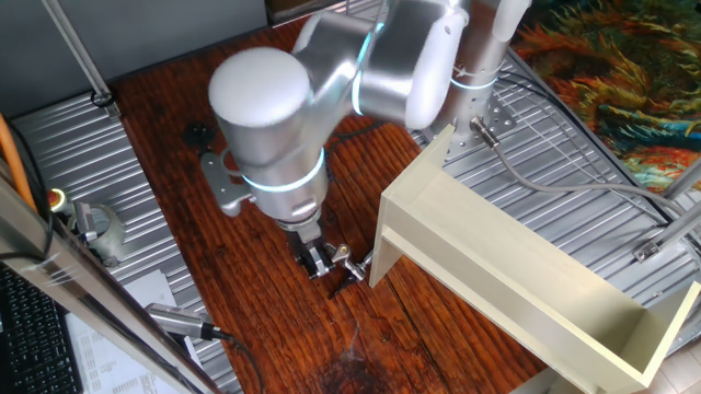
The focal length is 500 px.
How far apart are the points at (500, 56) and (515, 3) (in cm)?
15.4
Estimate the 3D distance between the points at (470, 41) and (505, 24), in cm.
8.3
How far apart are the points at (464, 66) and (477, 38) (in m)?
0.075
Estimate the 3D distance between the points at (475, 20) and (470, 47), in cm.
6.3
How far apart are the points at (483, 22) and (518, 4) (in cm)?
7.2
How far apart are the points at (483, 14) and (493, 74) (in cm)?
17.7
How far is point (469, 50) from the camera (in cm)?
102.7
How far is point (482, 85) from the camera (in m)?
1.106
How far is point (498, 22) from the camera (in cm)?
93.9
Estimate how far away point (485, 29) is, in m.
0.970
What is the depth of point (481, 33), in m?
0.984
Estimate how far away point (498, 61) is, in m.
1.060
